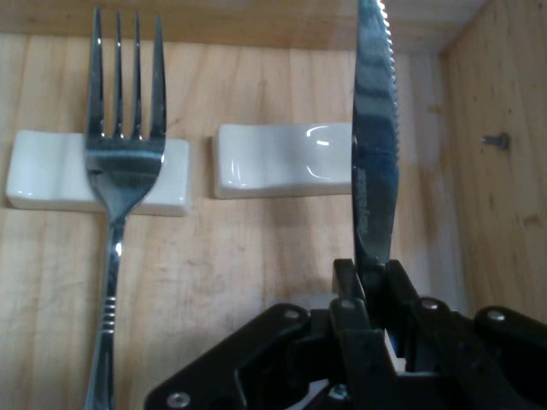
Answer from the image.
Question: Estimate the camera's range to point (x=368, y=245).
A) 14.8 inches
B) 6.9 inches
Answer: B

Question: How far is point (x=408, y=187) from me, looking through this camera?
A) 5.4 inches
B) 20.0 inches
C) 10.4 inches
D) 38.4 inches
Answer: C

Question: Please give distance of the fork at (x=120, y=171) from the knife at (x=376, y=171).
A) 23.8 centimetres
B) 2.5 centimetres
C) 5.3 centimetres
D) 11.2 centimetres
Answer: D

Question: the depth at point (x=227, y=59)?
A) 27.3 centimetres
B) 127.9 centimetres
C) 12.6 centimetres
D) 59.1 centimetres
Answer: A

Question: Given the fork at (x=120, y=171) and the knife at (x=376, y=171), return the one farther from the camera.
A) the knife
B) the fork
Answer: B

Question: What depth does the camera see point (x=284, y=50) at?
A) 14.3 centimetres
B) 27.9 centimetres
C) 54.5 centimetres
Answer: B

